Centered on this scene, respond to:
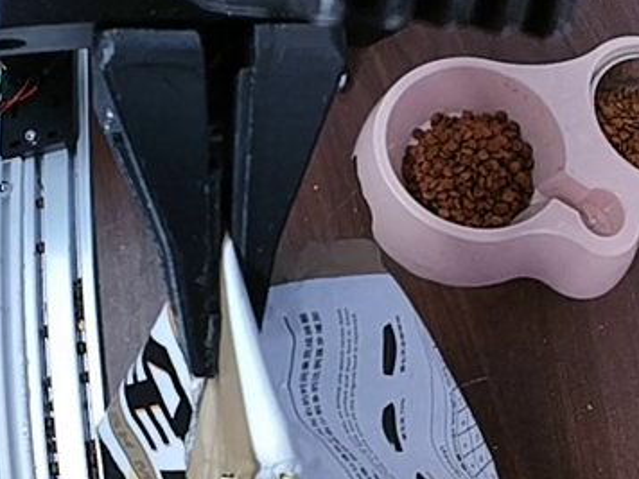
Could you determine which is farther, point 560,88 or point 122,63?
point 560,88

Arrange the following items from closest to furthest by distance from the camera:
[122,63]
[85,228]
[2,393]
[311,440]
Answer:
[122,63], [311,440], [2,393], [85,228]

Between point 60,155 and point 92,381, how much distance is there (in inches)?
7.24

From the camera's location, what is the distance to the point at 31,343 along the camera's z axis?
397 millimetres

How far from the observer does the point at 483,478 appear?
0.728 ft

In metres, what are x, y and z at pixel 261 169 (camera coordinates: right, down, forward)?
(-0.012, -0.014, 0.121)

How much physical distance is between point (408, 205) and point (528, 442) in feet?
0.562

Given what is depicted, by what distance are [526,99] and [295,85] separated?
332 millimetres

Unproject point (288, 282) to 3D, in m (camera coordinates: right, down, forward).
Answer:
(-0.009, 0.013, 0.181)

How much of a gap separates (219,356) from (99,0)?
0.260 feet

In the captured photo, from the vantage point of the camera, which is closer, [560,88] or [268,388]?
[268,388]

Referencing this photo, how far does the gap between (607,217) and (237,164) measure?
1.058 feet

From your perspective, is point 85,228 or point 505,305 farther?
point 85,228

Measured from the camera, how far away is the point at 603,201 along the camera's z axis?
373mm

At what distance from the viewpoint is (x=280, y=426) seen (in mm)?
117

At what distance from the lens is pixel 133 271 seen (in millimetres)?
416

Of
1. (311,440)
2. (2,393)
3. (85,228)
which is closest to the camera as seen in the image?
(311,440)

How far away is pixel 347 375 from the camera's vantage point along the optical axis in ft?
0.606

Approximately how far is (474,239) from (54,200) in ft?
1.009

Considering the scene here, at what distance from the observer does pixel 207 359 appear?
0.441ft

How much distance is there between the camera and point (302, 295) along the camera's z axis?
7.12 inches

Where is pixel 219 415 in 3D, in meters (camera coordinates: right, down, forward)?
(-0.021, 0.039, 0.129)

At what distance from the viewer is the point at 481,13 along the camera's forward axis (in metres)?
0.044
